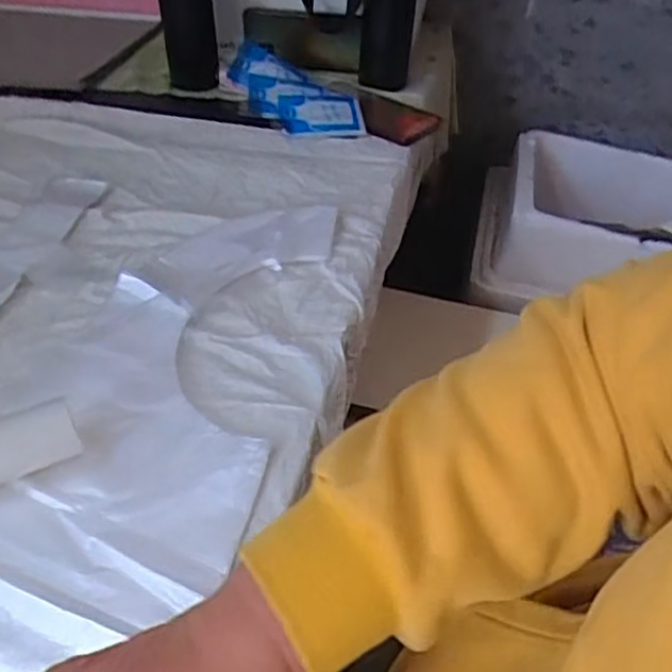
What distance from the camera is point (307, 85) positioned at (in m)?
0.794

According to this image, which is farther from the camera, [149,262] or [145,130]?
[145,130]

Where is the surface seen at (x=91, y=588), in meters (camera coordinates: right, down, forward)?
(-0.134, 0.139, 0.380)

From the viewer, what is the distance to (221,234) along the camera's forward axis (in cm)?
61.0

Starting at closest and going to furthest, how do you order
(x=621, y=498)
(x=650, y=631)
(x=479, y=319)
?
(x=650, y=631) < (x=621, y=498) < (x=479, y=319)

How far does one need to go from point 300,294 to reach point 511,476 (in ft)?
0.999

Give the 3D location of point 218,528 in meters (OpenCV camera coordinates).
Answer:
(-0.069, 0.114, 0.408)

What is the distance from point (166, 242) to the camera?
0.620 metres

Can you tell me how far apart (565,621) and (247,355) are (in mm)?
279

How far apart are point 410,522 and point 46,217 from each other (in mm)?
490

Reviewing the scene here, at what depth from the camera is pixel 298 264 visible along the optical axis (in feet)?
1.938

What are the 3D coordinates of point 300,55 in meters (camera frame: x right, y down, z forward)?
(-0.045, -0.351, 0.865)

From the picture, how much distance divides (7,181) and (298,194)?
289 mm

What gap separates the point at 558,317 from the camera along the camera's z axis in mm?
318

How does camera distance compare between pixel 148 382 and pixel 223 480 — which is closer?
pixel 223 480

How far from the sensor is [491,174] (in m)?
1.071

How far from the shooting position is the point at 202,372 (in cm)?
50.4

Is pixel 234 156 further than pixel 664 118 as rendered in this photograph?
No

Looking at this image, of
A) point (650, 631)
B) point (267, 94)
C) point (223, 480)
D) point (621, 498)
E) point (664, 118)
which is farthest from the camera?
point (664, 118)

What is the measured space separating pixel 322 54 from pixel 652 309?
67.8 cm

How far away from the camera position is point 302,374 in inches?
19.74

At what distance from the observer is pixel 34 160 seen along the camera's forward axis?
702 mm

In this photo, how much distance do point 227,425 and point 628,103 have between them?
2.744 ft
